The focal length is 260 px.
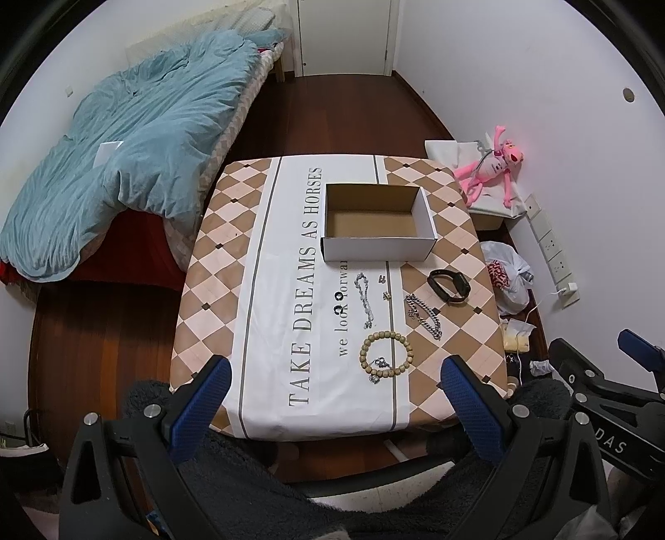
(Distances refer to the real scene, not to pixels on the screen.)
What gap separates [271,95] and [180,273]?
1.854m

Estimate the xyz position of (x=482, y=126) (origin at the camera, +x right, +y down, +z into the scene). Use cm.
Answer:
(73.1, -76.7, 92.1)

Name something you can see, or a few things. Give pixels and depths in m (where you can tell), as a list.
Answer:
- round beaded bracelet (386,354)
- cardboard box (378,224): 0.470 m

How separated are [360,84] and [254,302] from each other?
2.277 metres

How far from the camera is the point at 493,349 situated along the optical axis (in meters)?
0.361

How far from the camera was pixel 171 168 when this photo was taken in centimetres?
42.0

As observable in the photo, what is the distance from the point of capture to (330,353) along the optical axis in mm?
369

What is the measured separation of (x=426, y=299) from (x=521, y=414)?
0.357 metres

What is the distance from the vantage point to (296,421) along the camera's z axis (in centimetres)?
32.4

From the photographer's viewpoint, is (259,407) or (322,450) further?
(322,450)

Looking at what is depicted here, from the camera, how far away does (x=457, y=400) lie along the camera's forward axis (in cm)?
9.1

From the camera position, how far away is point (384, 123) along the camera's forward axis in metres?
1.419

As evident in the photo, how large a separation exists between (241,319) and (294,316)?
0.087 meters

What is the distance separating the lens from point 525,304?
765 millimetres

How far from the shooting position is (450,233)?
0.464m

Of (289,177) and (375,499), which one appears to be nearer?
(375,499)

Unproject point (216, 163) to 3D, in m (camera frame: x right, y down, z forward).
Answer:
(-0.333, -0.338, 0.617)

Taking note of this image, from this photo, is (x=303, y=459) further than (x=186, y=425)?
Yes
